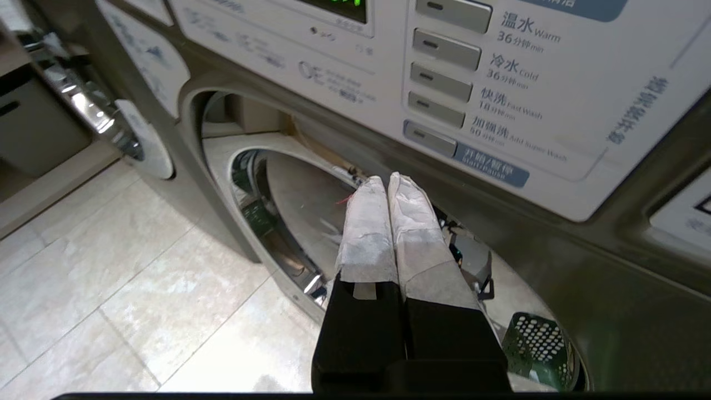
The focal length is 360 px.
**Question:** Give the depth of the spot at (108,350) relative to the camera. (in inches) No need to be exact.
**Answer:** About 40 inches.

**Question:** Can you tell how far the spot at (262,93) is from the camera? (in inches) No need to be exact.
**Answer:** The spot at (262,93) sits about 10 inches away.

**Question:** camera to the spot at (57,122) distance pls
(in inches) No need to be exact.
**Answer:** 51 inches from the camera.

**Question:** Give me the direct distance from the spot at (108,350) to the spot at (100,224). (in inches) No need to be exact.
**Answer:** About 19 inches, straight-line.

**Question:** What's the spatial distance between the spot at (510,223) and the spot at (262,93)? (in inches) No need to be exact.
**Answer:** That's roughly 7 inches.

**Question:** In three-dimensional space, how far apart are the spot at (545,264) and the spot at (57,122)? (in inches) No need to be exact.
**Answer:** Somewhere around 65 inches.

